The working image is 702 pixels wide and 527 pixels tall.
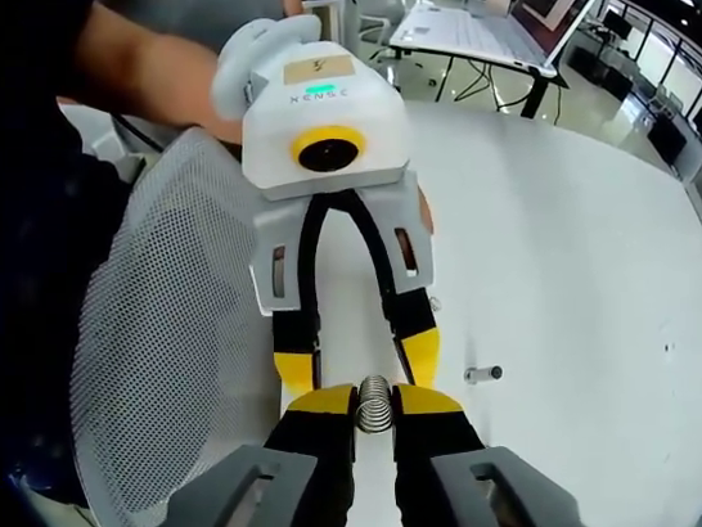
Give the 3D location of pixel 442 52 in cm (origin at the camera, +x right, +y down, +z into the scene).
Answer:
(12.9, -31.2, 29.3)

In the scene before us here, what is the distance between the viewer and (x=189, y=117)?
176 millimetres

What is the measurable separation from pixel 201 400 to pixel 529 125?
671 millimetres

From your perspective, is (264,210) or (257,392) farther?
(257,392)

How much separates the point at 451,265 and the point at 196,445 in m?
0.322

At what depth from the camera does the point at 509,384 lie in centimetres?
22.3

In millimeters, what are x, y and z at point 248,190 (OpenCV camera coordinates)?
(-105, -74, 257)

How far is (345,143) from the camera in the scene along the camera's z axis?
0.088 m

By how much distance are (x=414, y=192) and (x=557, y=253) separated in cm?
28.0

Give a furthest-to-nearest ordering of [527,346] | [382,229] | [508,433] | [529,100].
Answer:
[529,100]
[527,346]
[508,433]
[382,229]

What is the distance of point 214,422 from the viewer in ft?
0.672

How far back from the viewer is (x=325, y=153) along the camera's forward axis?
0.092m

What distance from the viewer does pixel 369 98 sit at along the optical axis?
76mm

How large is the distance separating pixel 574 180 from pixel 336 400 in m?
0.505

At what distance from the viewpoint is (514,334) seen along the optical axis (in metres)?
0.245

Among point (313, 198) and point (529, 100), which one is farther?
point (529, 100)

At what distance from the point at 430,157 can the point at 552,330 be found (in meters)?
0.286

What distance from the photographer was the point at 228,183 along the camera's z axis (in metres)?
0.233

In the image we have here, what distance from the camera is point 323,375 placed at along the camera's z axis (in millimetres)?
244

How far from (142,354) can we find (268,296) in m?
0.139

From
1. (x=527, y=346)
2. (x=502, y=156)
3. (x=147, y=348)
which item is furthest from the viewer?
(x=502, y=156)

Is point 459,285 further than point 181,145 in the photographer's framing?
Yes

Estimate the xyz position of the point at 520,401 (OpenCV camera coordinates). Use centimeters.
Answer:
(17.2, 14.3, 21.3)
